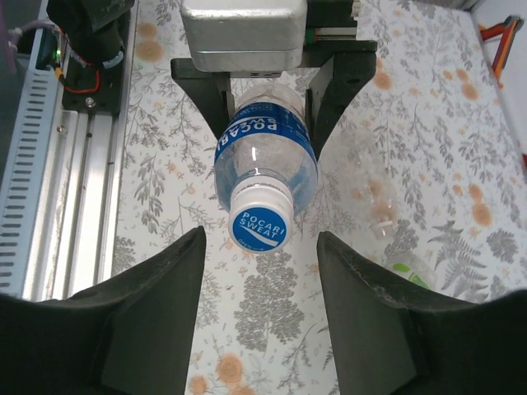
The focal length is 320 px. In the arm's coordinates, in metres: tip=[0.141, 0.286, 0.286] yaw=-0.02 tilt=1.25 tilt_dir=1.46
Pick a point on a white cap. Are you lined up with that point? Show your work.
White cap: pixel (262, 211)
Where the gripper would land, going straight down: (261, 237)
Gap right in the picture: about -0.002 m
Gap up in the picture: about 0.009 m
Picture right, in the arm's axes = (cos(yaw), sin(yaw)) = (cos(-0.02), sin(-0.02)) = (1.000, -0.020)
Picture up, in the arm's axes = (-sin(yaw), cos(yaw)) = (0.020, 1.000)
Move = gap right * picture right + gap up * picture up = -0.002 * (1.000, -0.020) + 0.009 * (0.020, 1.000) = (-0.002, 0.009) m
New position = tip + move = (0.141, 0.286) + (-0.002, 0.009) = (0.139, 0.295) m
Distance to move = sqrt((-0.002)^2 + 0.009^2) = 0.009 m
Lined up (within 0.02 m)? 0.009 < 0.02, so yes
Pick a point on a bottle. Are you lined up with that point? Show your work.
Bottle: pixel (266, 169)
Where the gripper would land, going straight down: (261, 237)
Gap right in the picture: about 0.004 m
Gap up in the picture: about 0.038 m
Picture right, in the arm's axes = (cos(yaw), sin(yaw)) = (cos(-0.02), sin(-0.02)) = (1.000, -0.020)
Picture up, in the arm's axes = (-sin(yaw), cos(yaw)) = (0.020, 1.000)
Move = gap right * picture right + gap up * picture up = 0.004 * (1.000, -0.020) + 0.038 * (0.020, 1.000) = (0.005, 0.038) m
New position = tip + move = (0.141, 0.286) + (0.005, 0.038) = (0.146, 0.324) m
Distance to move = sqrt(0.005^2 + 0.038^2) = 0.038 m
Lined up (within 0.02 m)? 0.038 >= 0.02, so no
